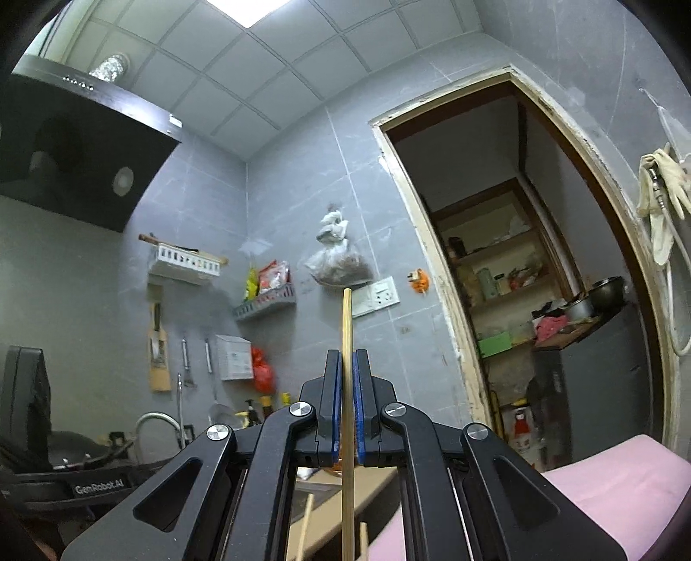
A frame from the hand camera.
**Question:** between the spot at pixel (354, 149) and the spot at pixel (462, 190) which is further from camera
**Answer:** The spot at pixel (462, 190).

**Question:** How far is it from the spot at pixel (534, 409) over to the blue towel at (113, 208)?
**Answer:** Not found.

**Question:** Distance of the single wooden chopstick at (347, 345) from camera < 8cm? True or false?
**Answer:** False.

